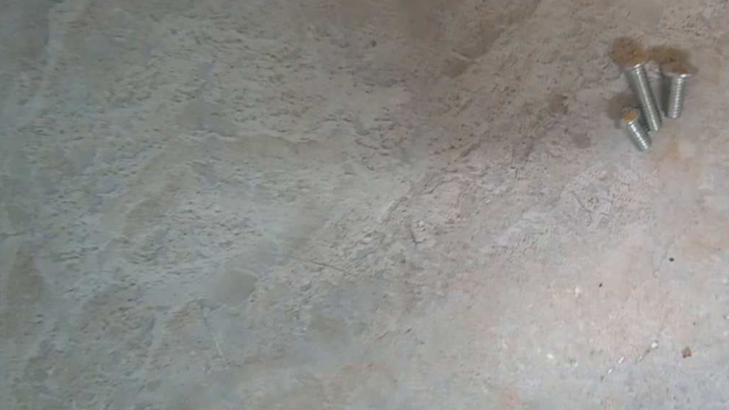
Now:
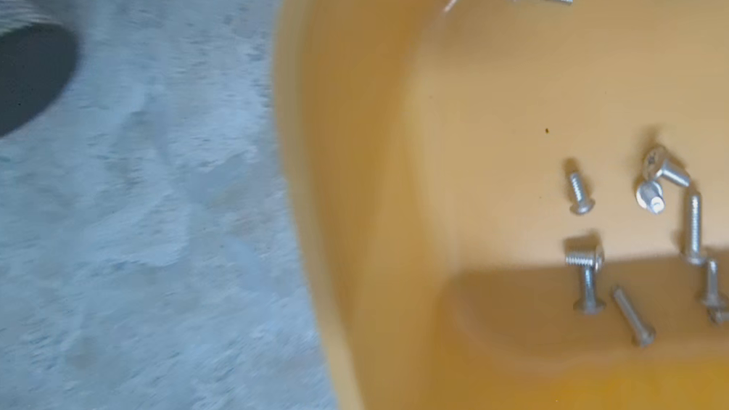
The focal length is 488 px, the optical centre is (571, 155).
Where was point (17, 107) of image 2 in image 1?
out of view
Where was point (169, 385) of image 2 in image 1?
out of view
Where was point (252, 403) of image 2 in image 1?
[117, 9]
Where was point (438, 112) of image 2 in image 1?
out of view
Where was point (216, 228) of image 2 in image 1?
out of view
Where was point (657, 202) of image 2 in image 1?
out of view
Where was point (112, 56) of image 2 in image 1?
out of view
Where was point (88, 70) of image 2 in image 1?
out of view
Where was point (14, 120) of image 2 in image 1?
out of view
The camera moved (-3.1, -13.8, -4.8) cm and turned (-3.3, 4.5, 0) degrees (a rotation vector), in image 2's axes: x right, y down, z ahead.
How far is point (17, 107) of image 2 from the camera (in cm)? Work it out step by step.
In image 1: out of view, so can't triangulate
Depth ≈ 13.6 cm
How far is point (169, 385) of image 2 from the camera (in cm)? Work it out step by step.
In image 1: out of view, so can't triangulate
Depth ≈ 18.0 cm
